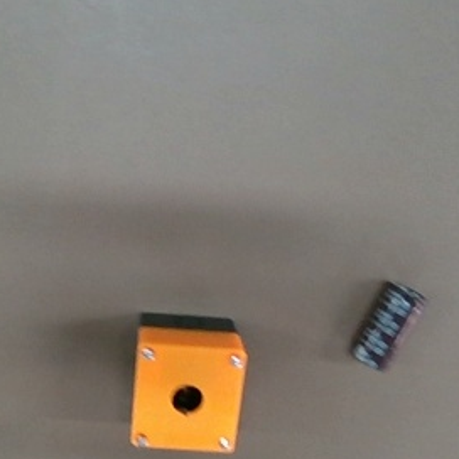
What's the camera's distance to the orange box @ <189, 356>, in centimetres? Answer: 43.8 centimetres.
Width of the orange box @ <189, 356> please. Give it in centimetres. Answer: 7.2 centimetres.
